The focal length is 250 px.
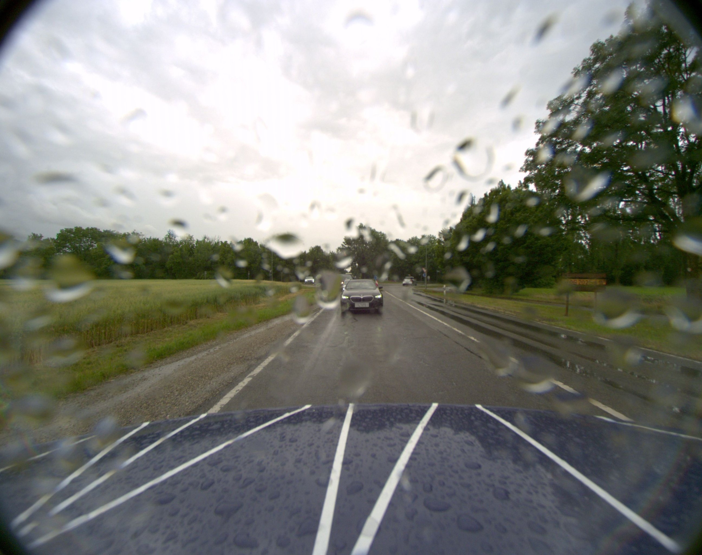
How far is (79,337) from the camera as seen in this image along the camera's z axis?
627 cm

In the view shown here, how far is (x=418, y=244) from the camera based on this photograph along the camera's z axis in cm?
7553

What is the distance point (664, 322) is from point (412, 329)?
9.83 metres

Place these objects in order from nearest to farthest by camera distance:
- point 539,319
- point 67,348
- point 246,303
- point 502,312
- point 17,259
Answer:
point 67,348 → point 539,319 → point 502,312 → point 246,303 → point 17,259

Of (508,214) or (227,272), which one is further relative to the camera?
(227,272)

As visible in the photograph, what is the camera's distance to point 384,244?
5376 cm

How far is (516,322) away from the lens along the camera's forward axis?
9.32 m

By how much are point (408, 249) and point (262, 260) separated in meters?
44.7

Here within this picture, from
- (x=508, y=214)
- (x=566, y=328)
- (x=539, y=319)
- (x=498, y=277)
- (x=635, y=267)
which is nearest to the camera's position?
(x=566, y=328)

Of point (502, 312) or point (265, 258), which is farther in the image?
point (265, 258)

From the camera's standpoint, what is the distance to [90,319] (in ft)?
21.6

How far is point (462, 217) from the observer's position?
31.8 metres

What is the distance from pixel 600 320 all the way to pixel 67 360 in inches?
672

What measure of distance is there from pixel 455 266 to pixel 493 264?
7.13 meters

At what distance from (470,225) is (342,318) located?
63.8 feet

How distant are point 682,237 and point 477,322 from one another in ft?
39.2

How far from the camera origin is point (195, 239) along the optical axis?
238 ft

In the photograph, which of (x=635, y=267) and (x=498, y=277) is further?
(x=635, y=267)

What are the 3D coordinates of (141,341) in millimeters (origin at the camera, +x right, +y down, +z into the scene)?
(-6406, 1859, 7476)

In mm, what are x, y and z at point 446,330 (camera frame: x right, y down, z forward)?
(2854, 1522, 7502)

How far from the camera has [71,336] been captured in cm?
598

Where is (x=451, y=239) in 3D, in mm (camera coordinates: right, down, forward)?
(11601, -4753, 28836)

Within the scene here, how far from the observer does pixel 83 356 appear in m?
6.19
